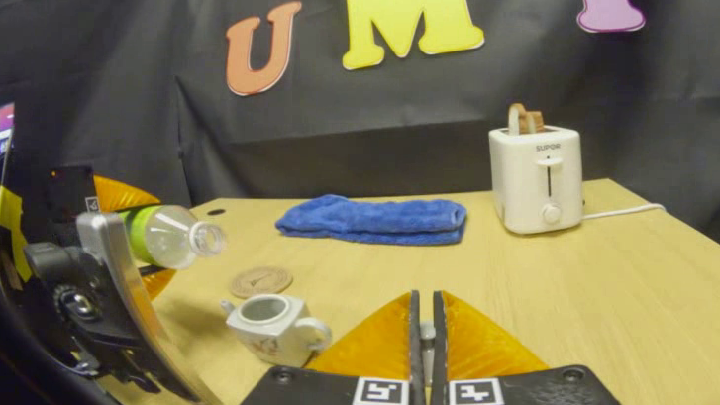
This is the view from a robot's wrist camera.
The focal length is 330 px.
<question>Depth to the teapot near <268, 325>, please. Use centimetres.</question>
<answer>22.9 centimetres</answer>
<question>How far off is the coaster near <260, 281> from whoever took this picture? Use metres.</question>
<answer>0.424 metres</answer>
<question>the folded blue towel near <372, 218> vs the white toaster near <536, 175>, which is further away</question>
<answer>the folded blue towel</answer>
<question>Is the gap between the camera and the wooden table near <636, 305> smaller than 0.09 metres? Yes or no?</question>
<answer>no</answer>
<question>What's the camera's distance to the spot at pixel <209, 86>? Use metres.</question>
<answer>0.996 metres</answer>
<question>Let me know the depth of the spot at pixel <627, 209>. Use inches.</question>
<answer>15.4 inches</answer>
